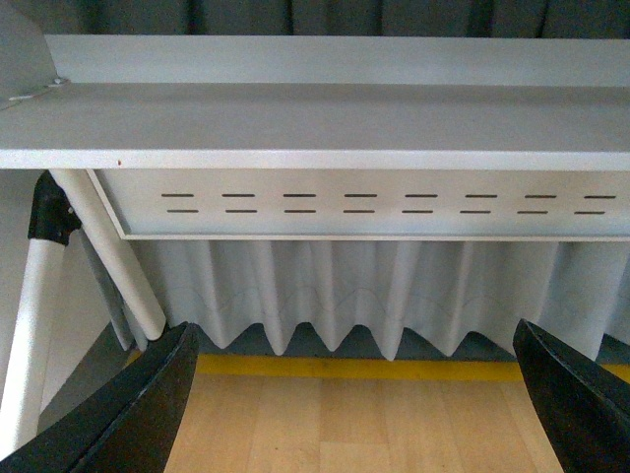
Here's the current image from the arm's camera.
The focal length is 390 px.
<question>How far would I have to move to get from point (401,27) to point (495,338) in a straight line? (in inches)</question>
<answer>22.3</answer>
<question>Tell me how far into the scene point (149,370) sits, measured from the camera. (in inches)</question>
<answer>3.1</answer>
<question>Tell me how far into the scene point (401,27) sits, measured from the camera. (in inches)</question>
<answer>20.4</answer>
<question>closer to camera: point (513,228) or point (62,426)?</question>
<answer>point (62,426)</answer>
